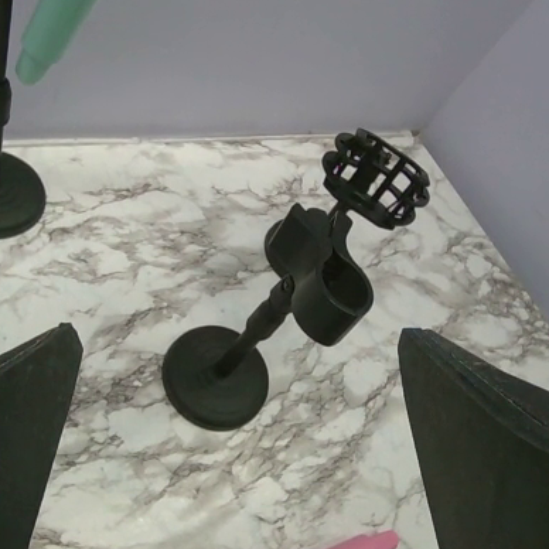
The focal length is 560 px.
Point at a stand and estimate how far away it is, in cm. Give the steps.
Location: (212, 372)
Edges: (194, 423), (406, 156)
Size in the image = √((406 - 194)² + (423 - 156)²) = 341 px
Real size ≈ 32.3 cm
Depth = focal length × real size / size in the image = 560 × 32.3 / 341 = 53.0 cm
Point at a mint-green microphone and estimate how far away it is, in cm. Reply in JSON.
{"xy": [65, 4], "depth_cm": 38.6}
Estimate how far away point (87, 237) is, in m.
0.592
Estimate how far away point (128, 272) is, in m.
0.589
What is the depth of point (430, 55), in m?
0.843
